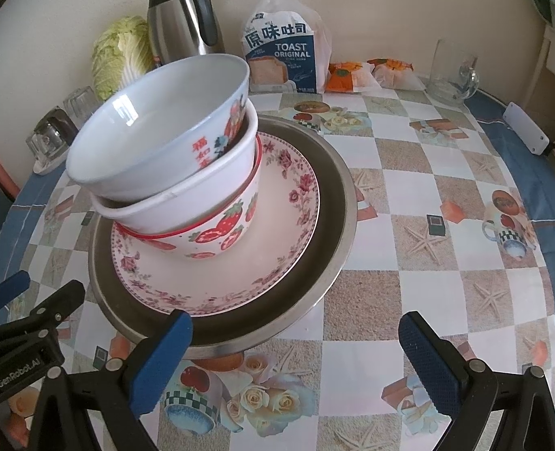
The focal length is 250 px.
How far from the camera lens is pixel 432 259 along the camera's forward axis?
0.647 feet

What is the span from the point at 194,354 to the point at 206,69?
176 millimetres

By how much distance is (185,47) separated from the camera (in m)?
0.31

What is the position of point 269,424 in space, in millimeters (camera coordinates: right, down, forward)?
(-9, 148, 143)

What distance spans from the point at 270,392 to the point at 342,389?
0.179 ft

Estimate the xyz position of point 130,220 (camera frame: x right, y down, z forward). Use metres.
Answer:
(-0.073, -0.003, 0.107)

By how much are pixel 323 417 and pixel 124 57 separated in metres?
0.56

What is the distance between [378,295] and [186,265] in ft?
0.53

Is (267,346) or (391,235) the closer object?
(267,346)

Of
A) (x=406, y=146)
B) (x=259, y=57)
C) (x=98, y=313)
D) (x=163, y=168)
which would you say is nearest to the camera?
(x=163, y=168)

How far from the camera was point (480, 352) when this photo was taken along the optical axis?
141 mm

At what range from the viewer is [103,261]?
0.554 ft

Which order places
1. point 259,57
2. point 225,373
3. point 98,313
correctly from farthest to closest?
point 259,57, point 98,313, point 225,373

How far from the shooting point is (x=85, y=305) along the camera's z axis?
21.1cm

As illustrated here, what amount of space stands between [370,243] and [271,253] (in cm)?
9.4

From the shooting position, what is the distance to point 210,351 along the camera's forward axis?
0.12 meters

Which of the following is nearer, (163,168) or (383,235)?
(163,168)

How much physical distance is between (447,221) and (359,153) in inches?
5.08

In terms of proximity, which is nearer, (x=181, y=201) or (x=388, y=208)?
(x=181, y=201)

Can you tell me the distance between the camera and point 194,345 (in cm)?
12.6

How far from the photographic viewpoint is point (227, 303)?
148 mm

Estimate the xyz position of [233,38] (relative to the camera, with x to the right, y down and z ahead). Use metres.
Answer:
(-0.098, -0.392, 0.407)

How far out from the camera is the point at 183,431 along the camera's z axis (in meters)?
0.14
